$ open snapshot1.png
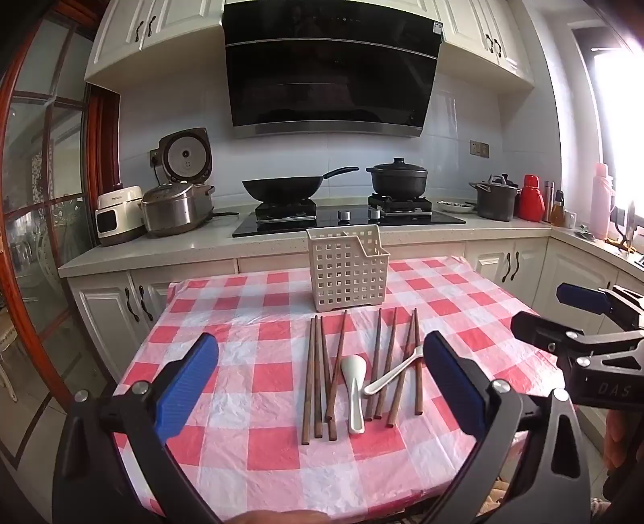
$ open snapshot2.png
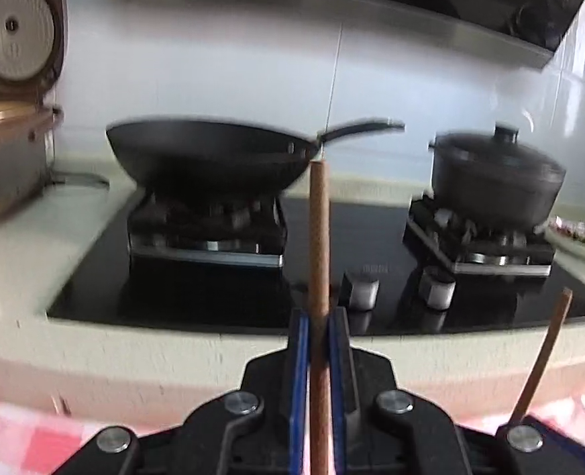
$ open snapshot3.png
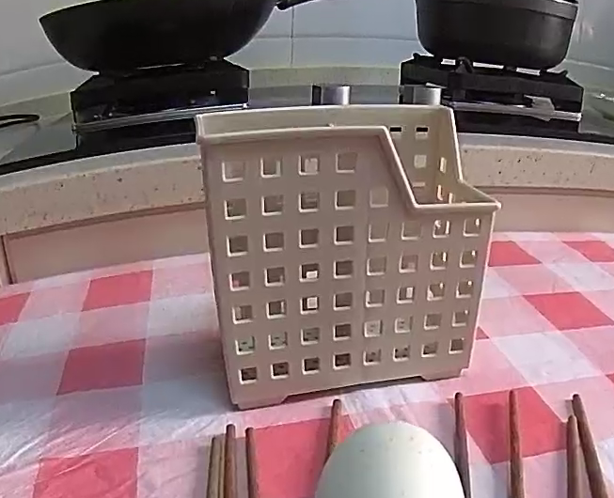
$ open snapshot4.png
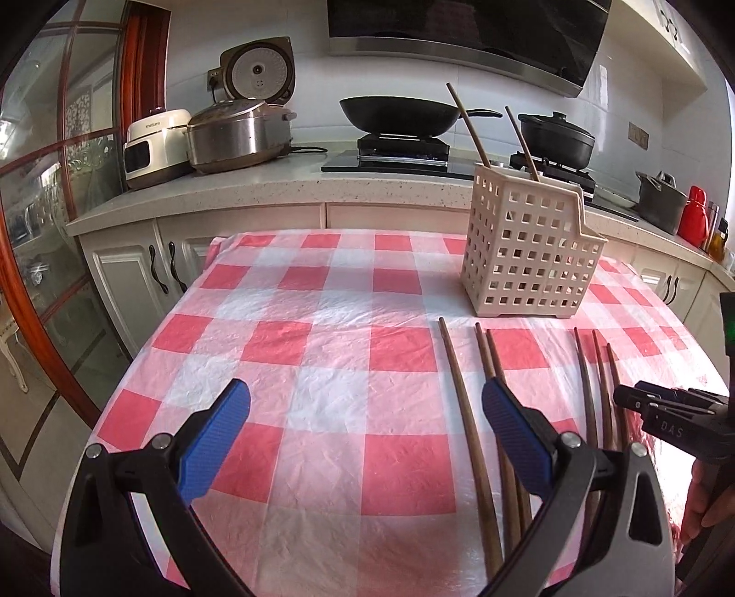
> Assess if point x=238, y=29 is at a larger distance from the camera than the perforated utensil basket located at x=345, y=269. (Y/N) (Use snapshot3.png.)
Y
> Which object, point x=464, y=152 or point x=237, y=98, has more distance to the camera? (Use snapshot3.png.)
point x=237, y=98
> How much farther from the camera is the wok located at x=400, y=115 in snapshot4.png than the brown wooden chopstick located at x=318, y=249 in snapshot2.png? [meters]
0.381
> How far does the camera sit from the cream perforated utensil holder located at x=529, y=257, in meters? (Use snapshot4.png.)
0.243
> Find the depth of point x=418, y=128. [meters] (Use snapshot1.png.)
1.043
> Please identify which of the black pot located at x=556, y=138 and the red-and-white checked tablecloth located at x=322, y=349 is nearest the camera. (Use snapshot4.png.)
red-and-white checked tablecloth
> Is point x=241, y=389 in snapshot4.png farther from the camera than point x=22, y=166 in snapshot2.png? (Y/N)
N
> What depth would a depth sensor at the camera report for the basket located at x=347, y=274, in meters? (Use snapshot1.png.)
0.462
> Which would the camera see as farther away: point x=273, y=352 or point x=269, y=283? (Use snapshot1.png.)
point x=269, y=283
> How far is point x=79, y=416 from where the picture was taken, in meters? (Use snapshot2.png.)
0.373
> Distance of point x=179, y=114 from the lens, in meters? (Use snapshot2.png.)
0.822
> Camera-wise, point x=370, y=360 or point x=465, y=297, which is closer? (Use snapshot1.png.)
point x=370, y=360
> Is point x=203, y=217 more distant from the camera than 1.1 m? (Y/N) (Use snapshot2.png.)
N
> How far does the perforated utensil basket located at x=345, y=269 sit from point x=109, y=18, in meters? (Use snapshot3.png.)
0.487
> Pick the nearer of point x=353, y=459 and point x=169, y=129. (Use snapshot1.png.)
point x=353, y=459
